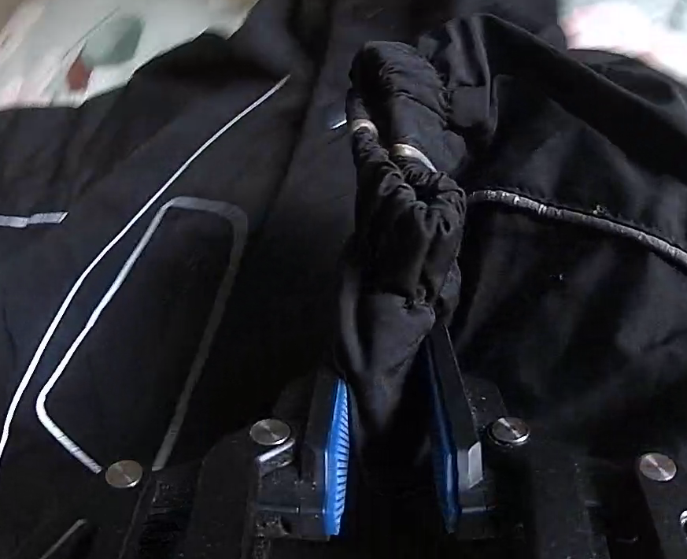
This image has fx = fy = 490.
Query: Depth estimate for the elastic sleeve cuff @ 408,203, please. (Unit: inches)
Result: 3.7
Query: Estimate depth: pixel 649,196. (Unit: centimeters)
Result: 13.3
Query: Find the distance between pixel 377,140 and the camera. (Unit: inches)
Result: 4.4
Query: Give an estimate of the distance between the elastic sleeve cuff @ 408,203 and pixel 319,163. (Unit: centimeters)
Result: 11.2
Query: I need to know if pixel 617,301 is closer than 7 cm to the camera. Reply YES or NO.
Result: NO
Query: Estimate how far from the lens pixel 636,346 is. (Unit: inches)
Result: 4.8
